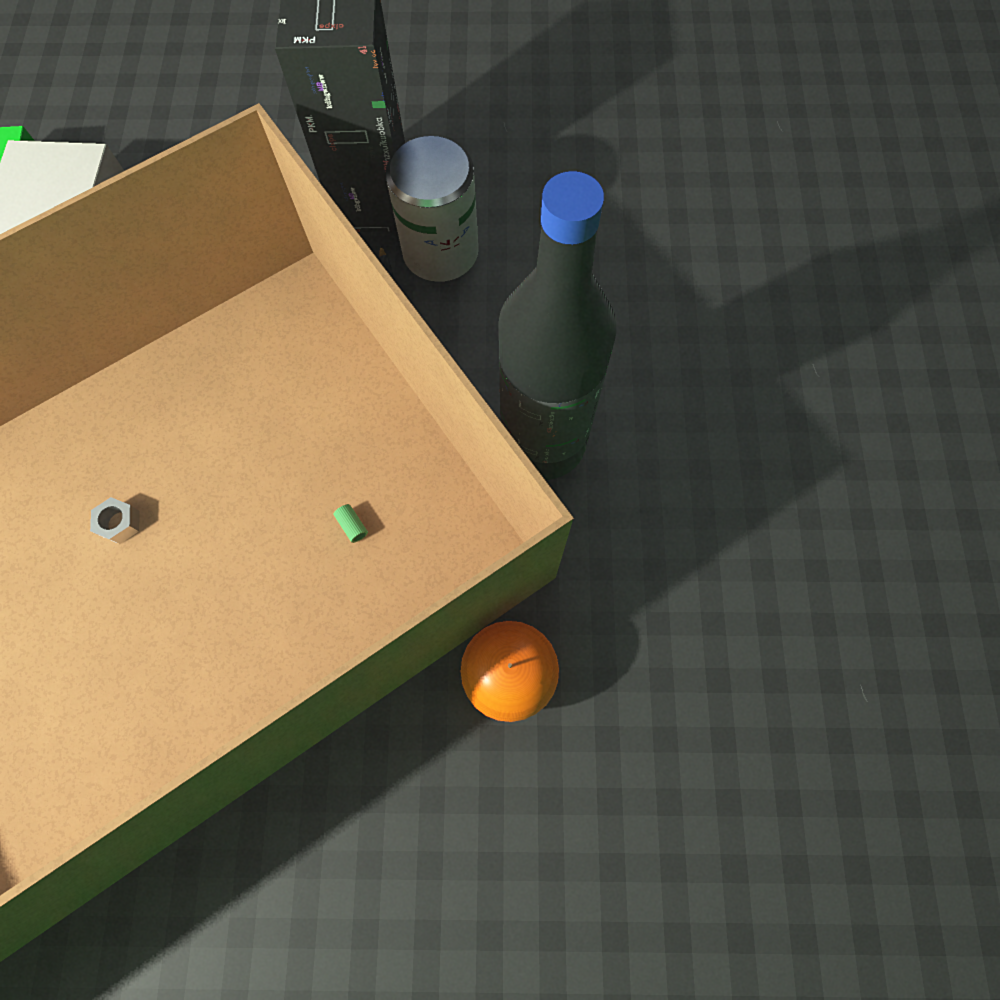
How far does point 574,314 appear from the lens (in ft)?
1.360

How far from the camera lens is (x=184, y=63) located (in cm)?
78.2

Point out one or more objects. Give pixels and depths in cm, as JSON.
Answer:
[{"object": "can", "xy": [434, 207], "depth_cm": 58.9}, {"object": "nut", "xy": [107, 513], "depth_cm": 60.6}]

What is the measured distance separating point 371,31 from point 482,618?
1.444 ft

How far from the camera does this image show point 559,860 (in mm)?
529

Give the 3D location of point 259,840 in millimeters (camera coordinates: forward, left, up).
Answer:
(535, 180, -255)

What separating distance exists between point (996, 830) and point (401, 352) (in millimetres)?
585

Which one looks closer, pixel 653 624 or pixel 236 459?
pixel 653 624

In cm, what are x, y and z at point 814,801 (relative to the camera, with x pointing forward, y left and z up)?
(54.0, -23.7, -22.8)

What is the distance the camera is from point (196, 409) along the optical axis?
2.118ft

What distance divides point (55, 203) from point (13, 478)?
0.243 metres

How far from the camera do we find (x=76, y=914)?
0.521 meters

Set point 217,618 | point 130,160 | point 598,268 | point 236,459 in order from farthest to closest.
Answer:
1. point 130,160
2. point 598,268
3. point 236,459
4. point 217,618

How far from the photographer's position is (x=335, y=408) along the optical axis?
64.5 cm

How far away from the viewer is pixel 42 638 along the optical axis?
1.908 feet

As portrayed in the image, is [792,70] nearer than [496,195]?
No

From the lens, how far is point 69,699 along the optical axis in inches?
22.29

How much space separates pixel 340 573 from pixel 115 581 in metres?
0.188
